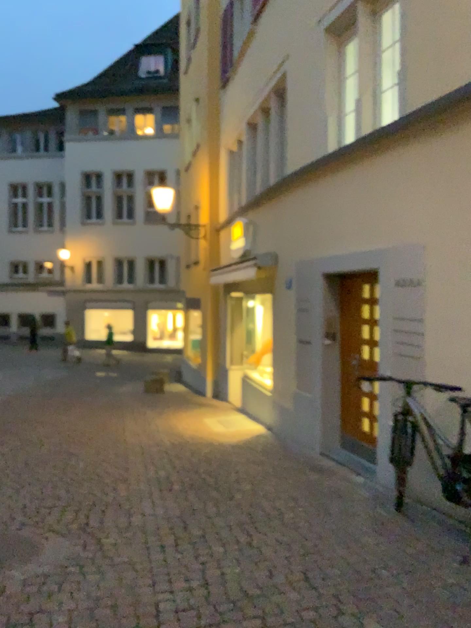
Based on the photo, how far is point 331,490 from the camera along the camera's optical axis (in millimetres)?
4664

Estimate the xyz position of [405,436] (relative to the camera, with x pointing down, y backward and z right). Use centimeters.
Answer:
(101, -409, 132)

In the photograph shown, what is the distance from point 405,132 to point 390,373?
2126 millimetres

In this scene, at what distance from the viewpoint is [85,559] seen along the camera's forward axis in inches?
129

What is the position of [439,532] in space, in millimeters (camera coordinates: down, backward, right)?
(1569, -3672, 1426)

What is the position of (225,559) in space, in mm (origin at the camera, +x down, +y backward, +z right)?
(1590, -3322, -56)

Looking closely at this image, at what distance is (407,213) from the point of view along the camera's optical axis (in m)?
4.53

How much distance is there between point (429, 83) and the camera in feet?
14.0

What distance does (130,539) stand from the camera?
3.62 meters

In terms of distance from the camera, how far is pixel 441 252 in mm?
4145

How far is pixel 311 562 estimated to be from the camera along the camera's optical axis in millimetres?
3262

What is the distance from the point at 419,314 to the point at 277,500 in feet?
6.47

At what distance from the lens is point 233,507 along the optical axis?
168 inches

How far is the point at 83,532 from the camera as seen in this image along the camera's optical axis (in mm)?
3703

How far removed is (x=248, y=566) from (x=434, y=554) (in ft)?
3.90

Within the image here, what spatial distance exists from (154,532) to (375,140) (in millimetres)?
3902
